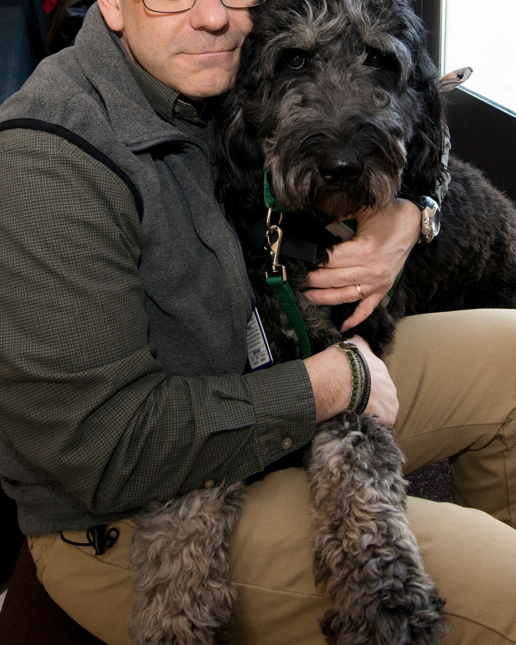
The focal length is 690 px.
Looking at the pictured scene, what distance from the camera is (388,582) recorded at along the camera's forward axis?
103cm

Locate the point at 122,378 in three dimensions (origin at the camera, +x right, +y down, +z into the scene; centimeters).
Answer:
(-19, 8, 99)

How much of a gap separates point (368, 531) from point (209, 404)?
1.03ft

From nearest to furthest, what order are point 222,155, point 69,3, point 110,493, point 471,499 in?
1. point 110,493
2. point 222,155
3. point 471,499
4. point 69,3

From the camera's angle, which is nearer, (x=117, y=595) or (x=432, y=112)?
(x=117, y=595)

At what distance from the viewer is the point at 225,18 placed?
117cm

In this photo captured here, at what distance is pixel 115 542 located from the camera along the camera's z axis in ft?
3.85

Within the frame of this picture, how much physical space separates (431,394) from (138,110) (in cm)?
80

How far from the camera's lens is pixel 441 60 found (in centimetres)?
363

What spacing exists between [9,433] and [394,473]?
630mm

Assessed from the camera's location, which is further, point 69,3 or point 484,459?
point 69,3

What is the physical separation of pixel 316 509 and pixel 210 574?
0.20 meters

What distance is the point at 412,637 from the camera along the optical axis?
3.22ft

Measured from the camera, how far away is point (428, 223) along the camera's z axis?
4.85ft

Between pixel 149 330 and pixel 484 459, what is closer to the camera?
pixel 149 330

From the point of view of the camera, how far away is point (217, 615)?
1044mm

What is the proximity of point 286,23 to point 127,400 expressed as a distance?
0.70m

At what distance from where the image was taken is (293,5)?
46.4 inches

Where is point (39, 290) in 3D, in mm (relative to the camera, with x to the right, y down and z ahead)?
(-289, -43, 934)

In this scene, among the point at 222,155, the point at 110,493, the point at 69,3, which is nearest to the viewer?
the point at 110,493

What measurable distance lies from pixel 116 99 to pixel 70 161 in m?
0.19

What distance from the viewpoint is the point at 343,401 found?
1215 millimetres

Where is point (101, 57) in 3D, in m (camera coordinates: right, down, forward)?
(-0.26, -0.44, 1.14)
